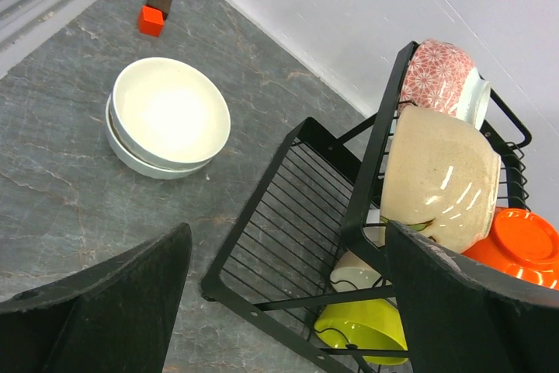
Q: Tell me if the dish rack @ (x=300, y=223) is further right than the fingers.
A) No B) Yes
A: B)
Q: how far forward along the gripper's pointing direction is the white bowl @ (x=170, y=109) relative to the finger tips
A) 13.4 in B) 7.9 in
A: B)
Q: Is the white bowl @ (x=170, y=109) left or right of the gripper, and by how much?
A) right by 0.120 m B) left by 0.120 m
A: B)
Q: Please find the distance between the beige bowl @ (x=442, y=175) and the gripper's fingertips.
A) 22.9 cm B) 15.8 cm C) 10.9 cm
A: C)
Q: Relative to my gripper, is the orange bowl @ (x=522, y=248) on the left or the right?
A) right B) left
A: A)
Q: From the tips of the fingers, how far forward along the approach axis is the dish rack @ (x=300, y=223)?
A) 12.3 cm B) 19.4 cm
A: B)
